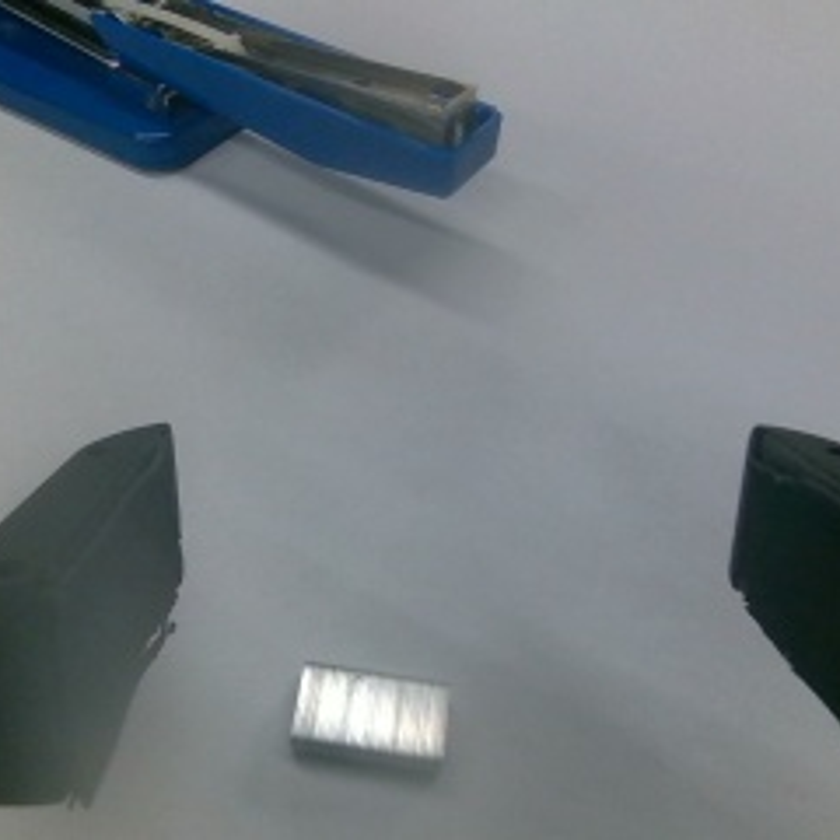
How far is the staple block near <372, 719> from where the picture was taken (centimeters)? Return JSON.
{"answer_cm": 12.2}
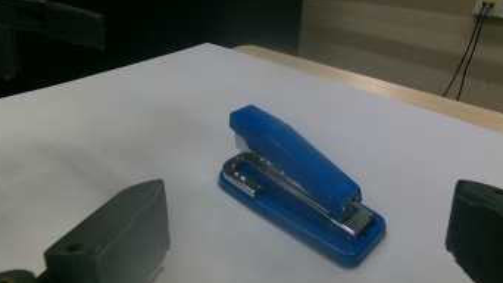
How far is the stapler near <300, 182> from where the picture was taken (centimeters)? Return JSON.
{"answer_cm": 21.5}
